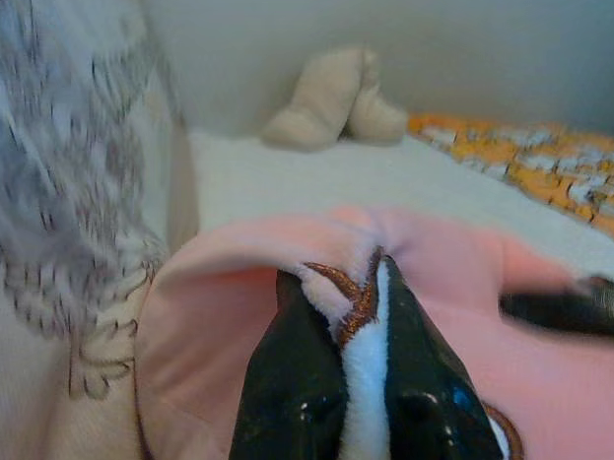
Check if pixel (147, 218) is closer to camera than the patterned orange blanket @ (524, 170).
yes
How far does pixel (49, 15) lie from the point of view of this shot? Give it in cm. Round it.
26 centimeters
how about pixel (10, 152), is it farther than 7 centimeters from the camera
yes
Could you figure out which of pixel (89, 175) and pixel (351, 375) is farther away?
pixel (89, 175)
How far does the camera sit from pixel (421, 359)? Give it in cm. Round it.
6 centimeters
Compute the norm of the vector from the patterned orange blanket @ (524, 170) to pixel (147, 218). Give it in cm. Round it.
105 centimeters
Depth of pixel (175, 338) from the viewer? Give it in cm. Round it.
15 centimeters
